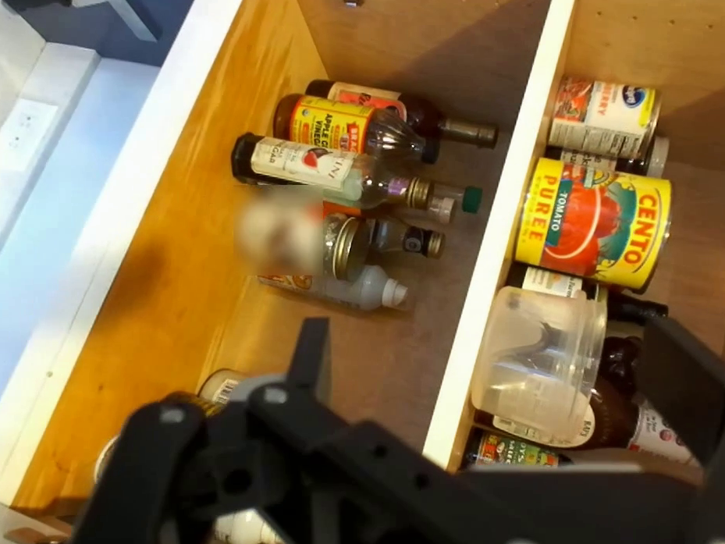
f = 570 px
From this vantage point, how far off is the point at x=151, y=152?
Answer: 50.9 centimetres.
what is distance of the point at x=713, y=33 to the camera
Answer: 50.7 centimetres.
For the point at x=701, y=432 and the point at x=433, y=341, whose distance to the camera is larger?
Answer: The point at x=433, y=341.
Does the point at x=405, y=144 appear closer to the camera than the point at x=135, y=478 in this picture?
Answer: No.
Tell me the distance from the camera to the point at x=502, y=29.
Answer: 58.9 centimetres.
